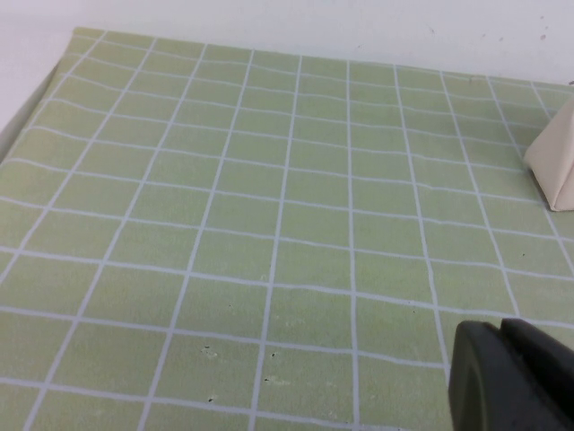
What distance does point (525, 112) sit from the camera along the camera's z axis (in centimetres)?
51.9

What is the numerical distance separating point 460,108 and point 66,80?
0.359 metres

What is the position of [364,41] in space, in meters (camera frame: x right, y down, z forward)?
(0.084, -0.189, 0.568)

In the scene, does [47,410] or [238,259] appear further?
[238,259]

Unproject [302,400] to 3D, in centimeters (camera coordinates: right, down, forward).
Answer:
(0.9, 8.8, 26.7)

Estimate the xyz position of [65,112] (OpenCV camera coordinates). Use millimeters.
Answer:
(-177, -89, 442)

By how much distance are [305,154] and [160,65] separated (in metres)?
0.187

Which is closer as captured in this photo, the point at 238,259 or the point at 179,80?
the point at 238,259

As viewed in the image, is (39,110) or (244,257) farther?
(39,110)

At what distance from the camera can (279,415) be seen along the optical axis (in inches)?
10.26

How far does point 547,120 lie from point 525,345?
47.6 cm

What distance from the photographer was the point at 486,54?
0.571m

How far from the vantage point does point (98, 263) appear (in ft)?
1.060

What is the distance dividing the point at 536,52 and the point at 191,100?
14.23 inches

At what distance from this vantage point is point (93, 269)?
12.56 inches

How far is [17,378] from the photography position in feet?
0.861

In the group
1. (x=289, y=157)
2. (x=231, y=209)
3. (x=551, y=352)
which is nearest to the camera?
(x=551, y=352)

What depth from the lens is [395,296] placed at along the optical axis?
1.065 feet

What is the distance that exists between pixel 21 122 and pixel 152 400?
0.277m

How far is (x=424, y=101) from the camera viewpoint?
0.517 metres

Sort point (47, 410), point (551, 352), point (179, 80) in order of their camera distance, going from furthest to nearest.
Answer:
point (179, 80) → point (47, 410) → point (551, 352)

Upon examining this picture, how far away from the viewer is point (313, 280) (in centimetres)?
32.8

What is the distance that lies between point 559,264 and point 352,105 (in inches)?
8.95
